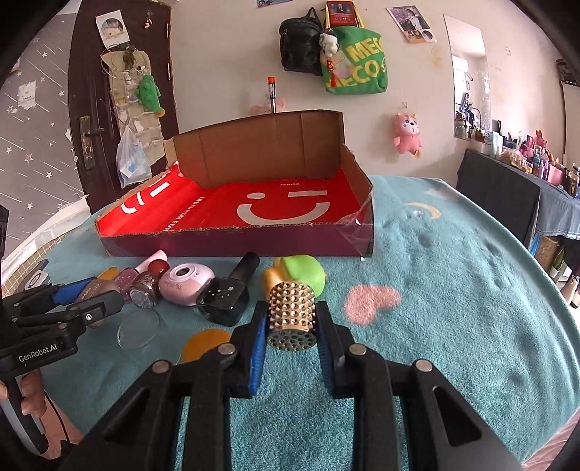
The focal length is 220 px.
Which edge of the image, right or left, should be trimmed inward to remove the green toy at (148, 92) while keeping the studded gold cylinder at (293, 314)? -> left
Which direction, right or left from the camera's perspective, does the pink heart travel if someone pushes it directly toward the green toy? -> left
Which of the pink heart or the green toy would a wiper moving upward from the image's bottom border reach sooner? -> the pink heart
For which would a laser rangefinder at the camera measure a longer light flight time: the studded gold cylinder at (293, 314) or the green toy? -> the green toy
